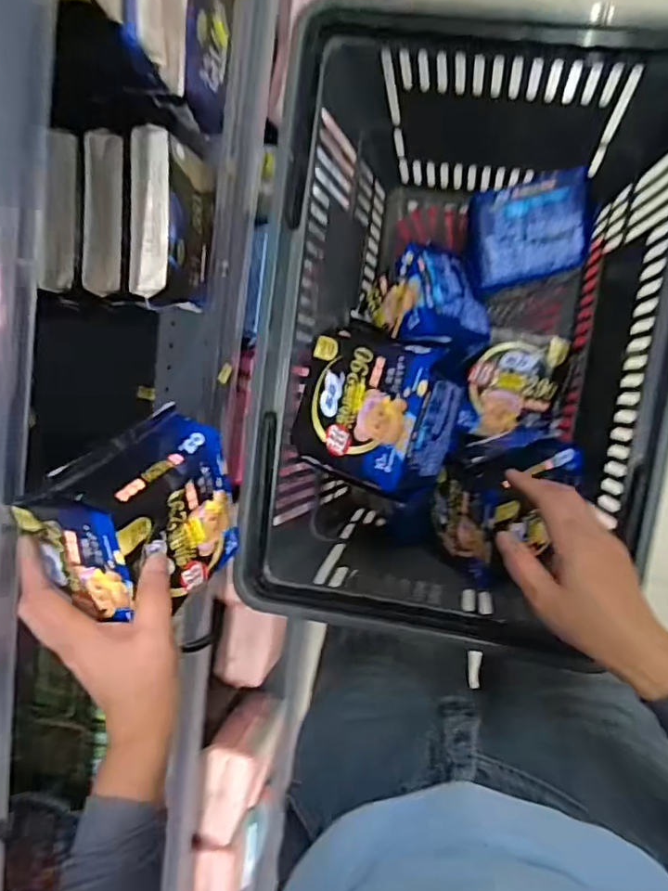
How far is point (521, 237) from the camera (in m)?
0.55
